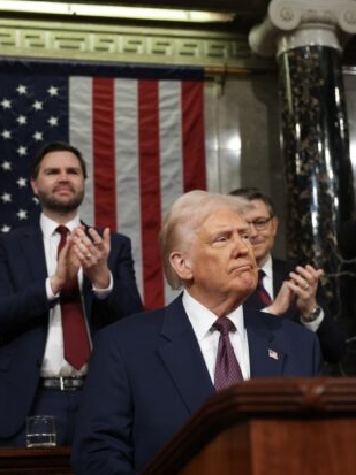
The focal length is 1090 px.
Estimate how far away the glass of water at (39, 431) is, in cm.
377.3
